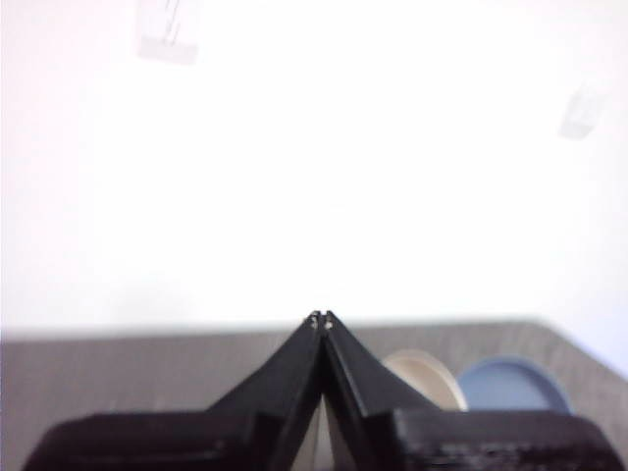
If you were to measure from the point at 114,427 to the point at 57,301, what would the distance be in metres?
0.793

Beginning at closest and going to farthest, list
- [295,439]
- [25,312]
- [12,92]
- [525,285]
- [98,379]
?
1. [295,439]
2. [12,92]
3. [98,379]
4. [25,312]
5. [525,285]

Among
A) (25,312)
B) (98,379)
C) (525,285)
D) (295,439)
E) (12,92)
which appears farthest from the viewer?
(525,285)

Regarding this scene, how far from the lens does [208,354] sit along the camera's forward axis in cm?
77.7

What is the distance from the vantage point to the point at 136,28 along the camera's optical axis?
0.610 metres

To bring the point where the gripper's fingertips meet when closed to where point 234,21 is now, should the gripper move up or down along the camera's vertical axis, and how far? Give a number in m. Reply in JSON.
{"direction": "up", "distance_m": 0.337}

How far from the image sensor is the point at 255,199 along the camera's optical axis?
0.778m

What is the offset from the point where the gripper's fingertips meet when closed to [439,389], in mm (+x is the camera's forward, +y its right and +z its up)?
(383, 136, -150)

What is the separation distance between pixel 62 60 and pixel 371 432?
692mm

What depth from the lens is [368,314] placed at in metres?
1.001

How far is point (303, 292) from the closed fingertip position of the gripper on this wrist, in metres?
0.785

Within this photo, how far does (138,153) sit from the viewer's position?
2.234ft

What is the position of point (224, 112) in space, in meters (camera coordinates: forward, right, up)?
(0.695, -0.151, 0.193)

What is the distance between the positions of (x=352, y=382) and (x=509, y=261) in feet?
3.510

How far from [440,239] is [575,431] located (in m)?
0.937

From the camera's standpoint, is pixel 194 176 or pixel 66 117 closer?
pixel 66 117

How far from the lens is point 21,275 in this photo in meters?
0.695

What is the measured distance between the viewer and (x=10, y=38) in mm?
570

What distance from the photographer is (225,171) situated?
737 mm

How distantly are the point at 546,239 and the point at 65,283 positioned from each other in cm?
101.4

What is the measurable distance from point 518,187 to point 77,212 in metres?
0.848

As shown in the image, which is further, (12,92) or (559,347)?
(559,347)

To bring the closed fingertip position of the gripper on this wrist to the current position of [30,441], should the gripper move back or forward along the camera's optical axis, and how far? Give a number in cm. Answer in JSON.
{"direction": "forward", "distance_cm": 41.2}

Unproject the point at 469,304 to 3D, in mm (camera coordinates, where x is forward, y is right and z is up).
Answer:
(1083, 359, -166)

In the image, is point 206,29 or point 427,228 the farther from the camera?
point 427,228

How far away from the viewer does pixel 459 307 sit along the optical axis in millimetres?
1076

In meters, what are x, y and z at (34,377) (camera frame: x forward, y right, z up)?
(0.644, -0.413, -0.203)
